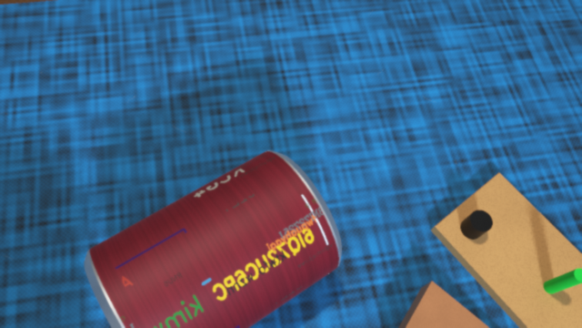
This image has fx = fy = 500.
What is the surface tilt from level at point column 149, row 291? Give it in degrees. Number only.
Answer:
7
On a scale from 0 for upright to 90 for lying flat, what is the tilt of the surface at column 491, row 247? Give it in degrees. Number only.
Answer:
90
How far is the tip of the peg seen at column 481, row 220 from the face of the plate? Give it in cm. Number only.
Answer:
1.5
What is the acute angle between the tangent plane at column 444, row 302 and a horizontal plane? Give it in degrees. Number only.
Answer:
13
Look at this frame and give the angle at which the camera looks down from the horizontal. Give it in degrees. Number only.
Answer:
64
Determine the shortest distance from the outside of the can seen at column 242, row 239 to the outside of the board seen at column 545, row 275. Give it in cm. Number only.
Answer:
7.3
